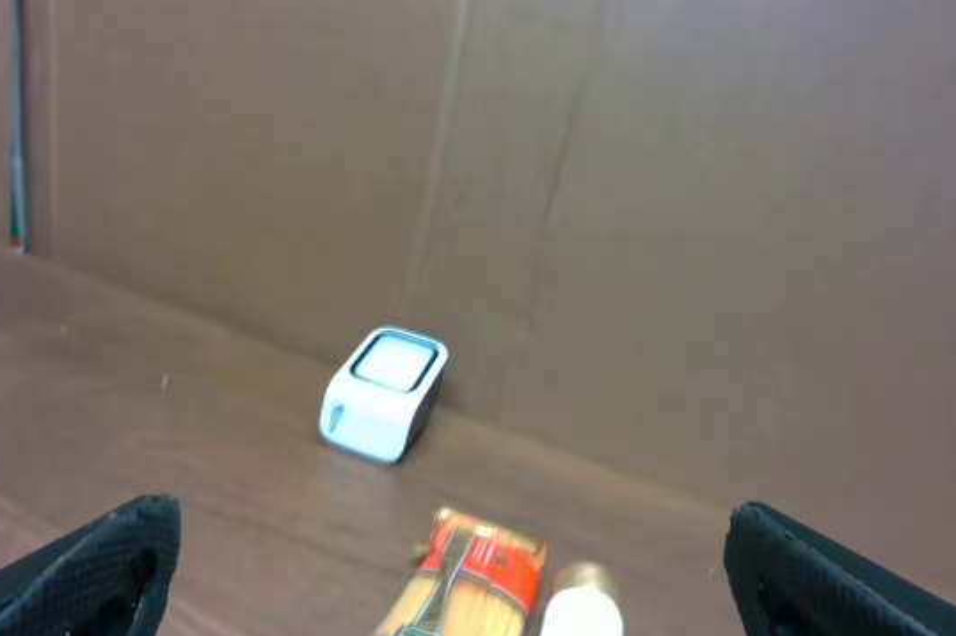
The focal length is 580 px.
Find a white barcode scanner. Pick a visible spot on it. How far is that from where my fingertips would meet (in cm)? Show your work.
Where the fingertips would meet: pixel (452, 529), depth ~ 9.5 cm
White barcode scanner: pixel (381, 393), depth ~ 54.5 cm
Forward = object depth - fingertip depth = 54.5 - 9.5 = 45.0 cm
Right of the fingertips ~ -6.8 cm
Down from the fingertips ~ 3.7 cm
Distance = sqrt(forward**2 + right**2 + down**2) = sqrt(45.0**2 + (-6.8)**2 + 3.7**2) = 45.7 cm
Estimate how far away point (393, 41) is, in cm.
63.6
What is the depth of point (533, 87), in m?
0.585
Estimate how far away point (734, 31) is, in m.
0.506
